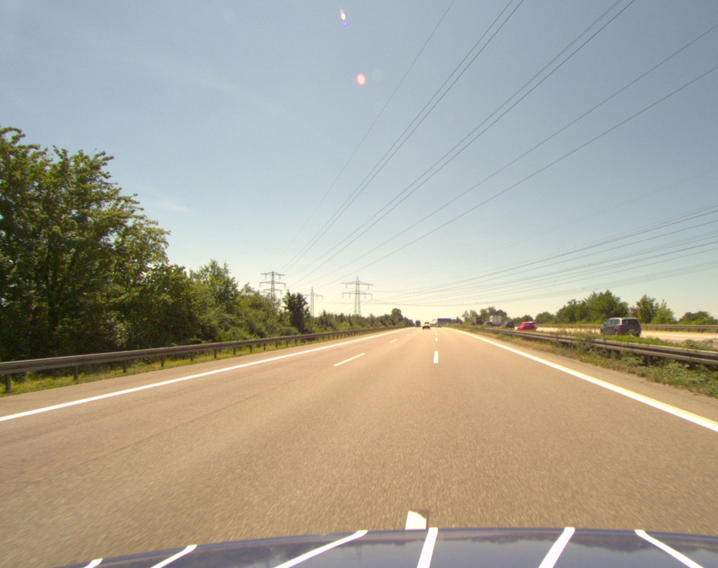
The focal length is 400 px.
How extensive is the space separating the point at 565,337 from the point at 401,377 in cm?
1064

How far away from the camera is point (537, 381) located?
9615 millimetres

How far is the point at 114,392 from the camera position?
1209 cm

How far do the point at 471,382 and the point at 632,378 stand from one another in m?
4.42

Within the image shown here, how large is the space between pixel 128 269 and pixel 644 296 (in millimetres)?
58410

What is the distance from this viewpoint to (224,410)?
28.2 feet

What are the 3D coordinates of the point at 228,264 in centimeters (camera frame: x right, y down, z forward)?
(-1000, -132, 3550)

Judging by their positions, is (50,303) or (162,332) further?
(162,332)

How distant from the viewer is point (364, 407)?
25.9 feet

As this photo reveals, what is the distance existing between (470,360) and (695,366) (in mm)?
8403

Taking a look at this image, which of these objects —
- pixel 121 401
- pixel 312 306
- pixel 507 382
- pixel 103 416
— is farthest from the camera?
pixel 312 306

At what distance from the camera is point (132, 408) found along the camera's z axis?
9.53 meters

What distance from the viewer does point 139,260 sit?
24888mm

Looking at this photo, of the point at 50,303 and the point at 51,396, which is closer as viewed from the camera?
the point at 51,396

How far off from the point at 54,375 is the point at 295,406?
461 inches

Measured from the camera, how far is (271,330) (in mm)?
37662

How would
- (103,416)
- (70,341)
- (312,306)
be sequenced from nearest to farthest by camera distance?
(103,416)
(70,341)
(312,306)

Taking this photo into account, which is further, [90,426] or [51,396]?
[51,396]

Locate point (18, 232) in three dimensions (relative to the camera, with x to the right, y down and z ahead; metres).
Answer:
(-12.23, -1.72, 17.89)

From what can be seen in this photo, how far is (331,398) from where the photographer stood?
9069 millimetres

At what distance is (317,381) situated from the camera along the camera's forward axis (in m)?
11.9

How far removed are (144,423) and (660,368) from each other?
39.4 ft

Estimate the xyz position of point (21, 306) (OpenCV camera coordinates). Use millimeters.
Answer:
(-12453, 1022, 18030)
